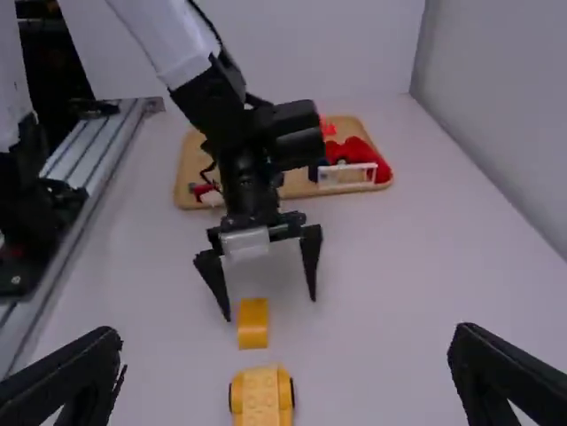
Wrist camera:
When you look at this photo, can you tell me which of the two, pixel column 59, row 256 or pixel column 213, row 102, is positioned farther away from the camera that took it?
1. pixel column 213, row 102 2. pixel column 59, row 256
2
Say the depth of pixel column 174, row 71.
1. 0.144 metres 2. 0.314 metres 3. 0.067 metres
2
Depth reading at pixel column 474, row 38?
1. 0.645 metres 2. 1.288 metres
1
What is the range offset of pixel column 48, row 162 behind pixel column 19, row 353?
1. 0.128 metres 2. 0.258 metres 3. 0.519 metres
2
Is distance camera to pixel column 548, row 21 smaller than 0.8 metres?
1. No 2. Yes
2
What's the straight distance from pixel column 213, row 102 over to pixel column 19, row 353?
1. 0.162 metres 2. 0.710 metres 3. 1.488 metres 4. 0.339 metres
4
